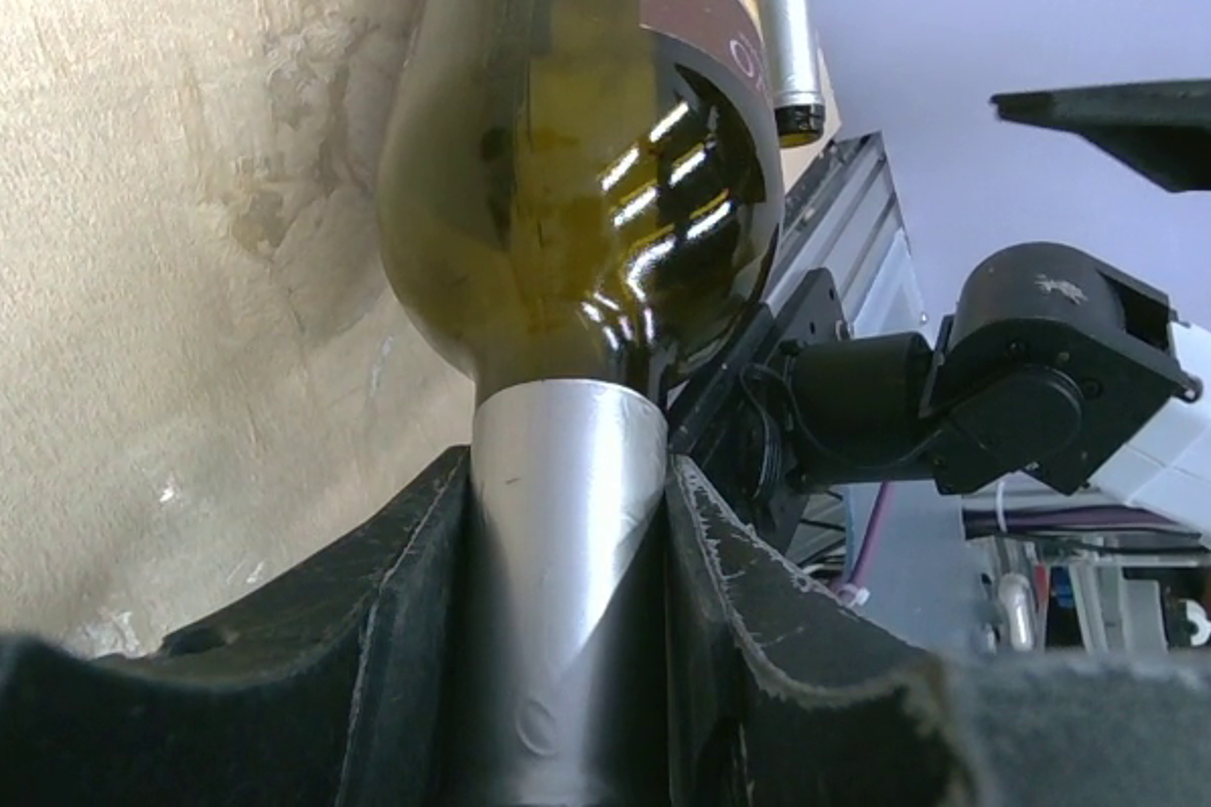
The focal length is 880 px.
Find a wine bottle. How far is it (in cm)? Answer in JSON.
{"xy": [577, 173], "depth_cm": 13.1}
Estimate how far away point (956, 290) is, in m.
0.645
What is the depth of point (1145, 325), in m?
0.325
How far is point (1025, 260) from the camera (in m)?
0.342
